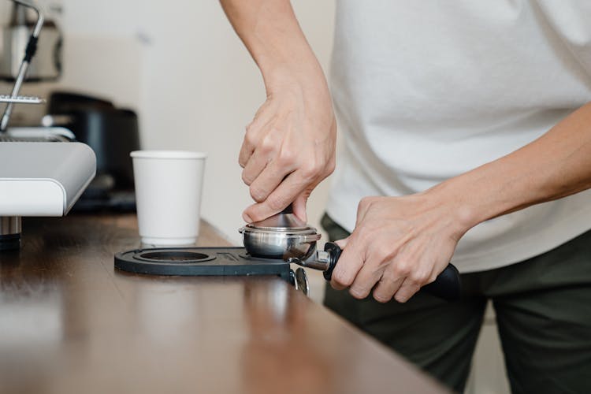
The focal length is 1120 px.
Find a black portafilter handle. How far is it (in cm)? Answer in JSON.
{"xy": [434, 288], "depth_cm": 103.5}
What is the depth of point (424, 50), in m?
1.200
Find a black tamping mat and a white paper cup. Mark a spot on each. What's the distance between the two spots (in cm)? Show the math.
Black tamping mat: at (198, 262), depth ≈ 93.5 cm
White paper cup: at (169, 195), depth ≈ 110.6 cm
Gap across the image ≈ 7.1 cm
Depth gap = 110.6 - 93.5 = 17.1 cm
Straight-line distance = √(gap across the image² + depth gap²) = √(7.1² + 17.1²) = 18.5 cm
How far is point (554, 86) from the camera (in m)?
1.142
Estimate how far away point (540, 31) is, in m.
1.138
